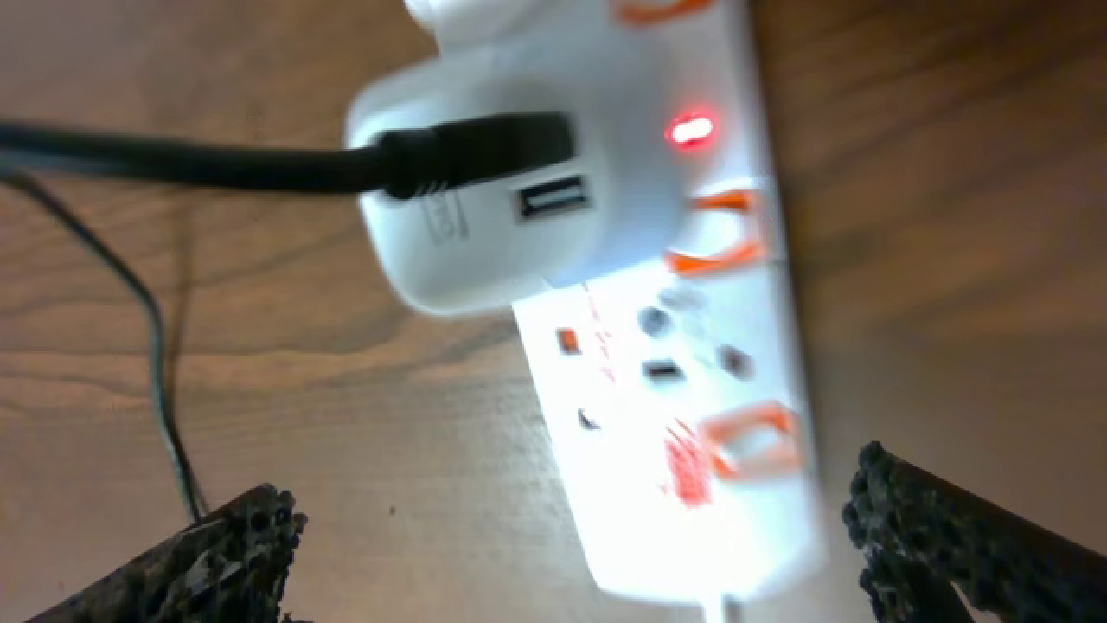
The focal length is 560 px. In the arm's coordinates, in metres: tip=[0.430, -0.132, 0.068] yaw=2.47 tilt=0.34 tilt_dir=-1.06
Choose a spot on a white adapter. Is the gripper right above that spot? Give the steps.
White adapter: at (505, 239)
Spot straight below the gripper: (613, 386)
Error right in the picture: about -0.014 m
Error up in the picture: about 0.043 m
Picture right, in the arm's axes = (cos(yaw), sin(yaw)) = (cos(2.47), sin(2.47)) = (-0.783, 0.622)
Picture up, in the arm's axes = (-sin(yaw), cos(yaw)) = (-0.622, -0.783)
Move = error right * picture right + error up * picture up = -0.014 * (-0.783, 0.622) + 0.043 * (-0.622, -0.783) = (-0.016, -0.042) m
Target = tip + move = (0.430, -0.132) + (-0.016, -0.042) = (0.414, -0.174) m
Length of the move = sqrt((-0.016)^2 + (-0.042)^2) = 0.045 m
Lined up (within 0.02 m)? 0.045 >= 0.02, so no
